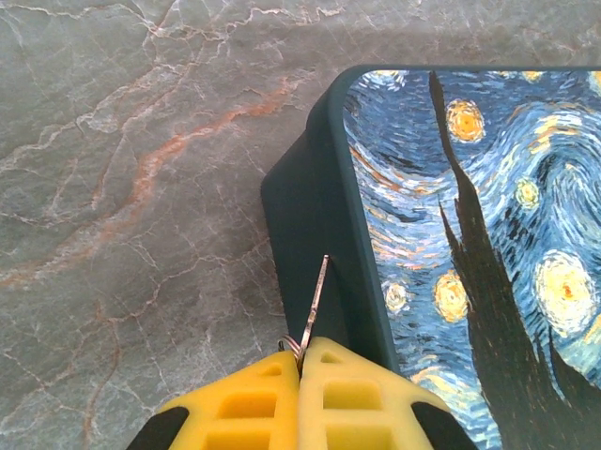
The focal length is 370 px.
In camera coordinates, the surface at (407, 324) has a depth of 83 millimetres.
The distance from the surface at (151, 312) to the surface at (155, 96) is 85 millimetres.
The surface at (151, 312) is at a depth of 133 millimetres.
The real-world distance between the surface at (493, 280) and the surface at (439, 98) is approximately 49 millimetres.
